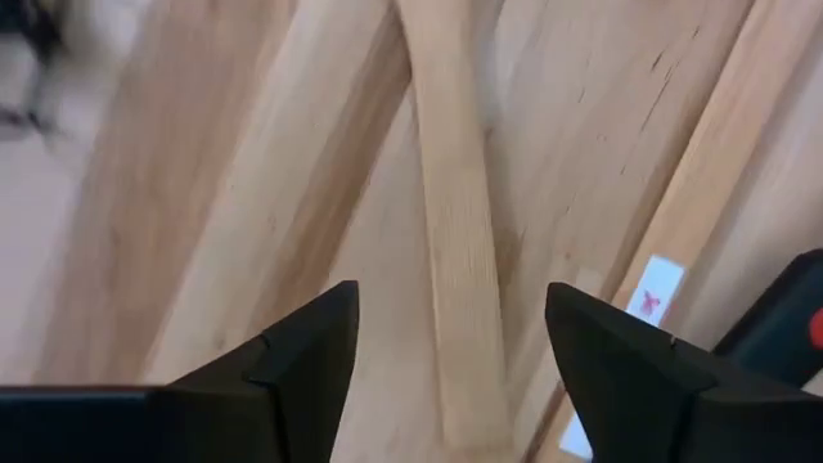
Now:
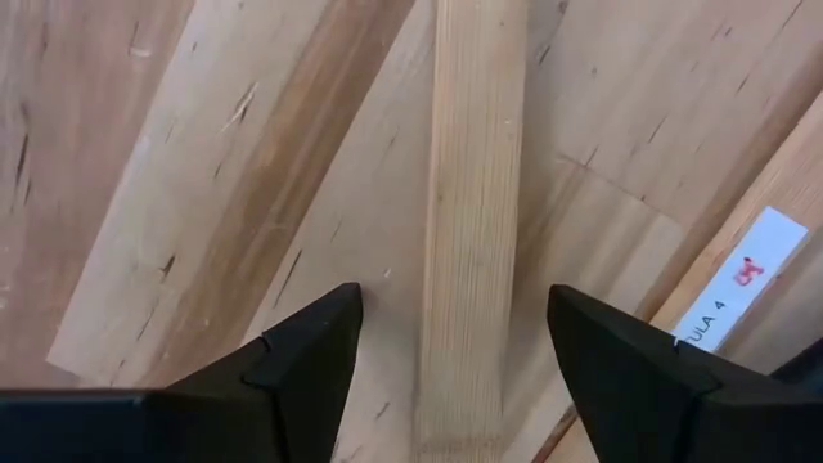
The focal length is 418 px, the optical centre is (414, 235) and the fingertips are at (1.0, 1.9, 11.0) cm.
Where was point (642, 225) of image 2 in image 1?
[570, 276]
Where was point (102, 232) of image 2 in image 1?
[171, 321]
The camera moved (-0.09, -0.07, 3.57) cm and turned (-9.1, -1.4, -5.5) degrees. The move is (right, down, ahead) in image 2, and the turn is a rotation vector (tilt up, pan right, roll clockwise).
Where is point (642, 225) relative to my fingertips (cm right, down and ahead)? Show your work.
In image 1: (570, 276)
Lens distortion: small
Without the rotation = (570, 276) rotated by (9.1, 1.4, 5.5) degrees = (579, 225)
Parallax in x = 579 − 642 = -63 px
Pixels from centre = 579 − 414 = 165 px
Depth = (focal length × move right − pixels from centre × move ahead) ÷ parallax = (418 × (-0.09) − 165 × 3.57) ÷ (-63) = (-37.62 − 589.05) ÷ (-63) = -626.67 ÷ (-63) = 9.9 cm
Right of the camera = (x − centre x) × depth ÷ focal length = (642 − 414) × 9.9 ÷ 418 = 5.4 cm
Down from the camera = (y − centre y) × depth ÷ focal length = (225 − 235) × 9.9 ÷ 418 = -0.2 cm
Offset = (right, down, depth) − fingertips = (5.4, -0.2, 9.9) − (1.0, 1.9, 11.0) = (4.4, -2.1, -1.1) cm
If I closed now, would that point be between the fingertips? no
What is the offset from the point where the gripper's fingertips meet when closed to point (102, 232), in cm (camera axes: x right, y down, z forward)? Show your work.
In image 1: (171, 321)
Lens distortion: small
Without the rotation = (171, 321) rotated by (9.1, 1.4, 5.5) degrees = (184, 230)
Parallax in x = 184 − 102 = 82 px
Pixels from centre = 184 − 414 = -230 px
Depth = (focal length × move right − pixels from centre × move ahead) ÷ parallax = (418 × (-0.09) − (-230) × 3.57) ÷ 82 = (-37.62 − (-821.1)) ÷ 82 = 783.48 ÷ 82 = 9.6 cm
Right of the camera = (x − centre x) × depth ÷ focal length = (102 − 414) × 9.6 ÷ 418 = -7.2 cm
Down from the camera = (y − centre y) × depth ÷ focal length = (232 − 235) × 9.6 ÷ 418 = -0.1 cm
Offset = (right, down, depth) − fingertips = (-7.2, -0.1, 9.6) − (1.0, 1.9, 11.0) = (-8.2, -2.0, -1.4) cm
If I closed now, would that point be between the fingertips? no
